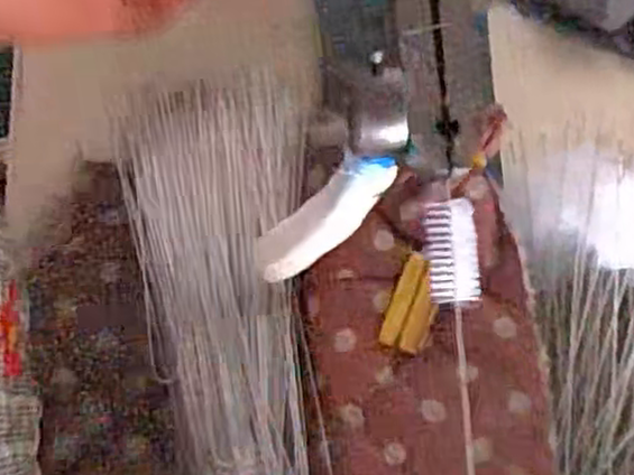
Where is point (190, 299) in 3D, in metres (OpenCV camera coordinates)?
(-0.072, 0.035, 0.463)

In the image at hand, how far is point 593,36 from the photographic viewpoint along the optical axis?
0.536 metres

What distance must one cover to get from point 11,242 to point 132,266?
69mm

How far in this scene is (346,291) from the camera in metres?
0.436

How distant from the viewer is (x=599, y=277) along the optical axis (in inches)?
16.17

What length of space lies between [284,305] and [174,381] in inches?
2.91

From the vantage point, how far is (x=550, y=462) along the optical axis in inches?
15.97

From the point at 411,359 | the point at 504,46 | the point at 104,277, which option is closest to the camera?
the point at 411,359

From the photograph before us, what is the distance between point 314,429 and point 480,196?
151 millimetres

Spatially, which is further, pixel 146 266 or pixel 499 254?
pixel 146 266

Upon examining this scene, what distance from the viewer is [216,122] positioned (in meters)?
0.500

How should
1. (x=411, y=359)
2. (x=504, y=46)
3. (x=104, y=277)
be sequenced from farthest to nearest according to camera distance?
(x=504, y=46), (x=104, y=277), (x=411, y=359)

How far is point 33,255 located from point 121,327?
2.60 inches

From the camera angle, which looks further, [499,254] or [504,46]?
[504,46]

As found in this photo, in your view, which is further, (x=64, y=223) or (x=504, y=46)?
(x=504, y=46)

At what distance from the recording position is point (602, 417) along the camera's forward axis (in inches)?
16.81

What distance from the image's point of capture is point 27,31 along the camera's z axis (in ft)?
1.401

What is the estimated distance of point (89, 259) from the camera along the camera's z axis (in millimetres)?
469

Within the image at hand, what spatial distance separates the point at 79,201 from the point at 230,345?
126 millimetres

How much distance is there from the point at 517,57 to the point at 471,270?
0.836 ft

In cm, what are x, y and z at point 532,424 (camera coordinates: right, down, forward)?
(10.7, 9.2, 40.8)

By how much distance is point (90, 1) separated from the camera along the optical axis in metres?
0.429

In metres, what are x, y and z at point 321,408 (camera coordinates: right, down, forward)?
(0.002, 0.089, 0.429)
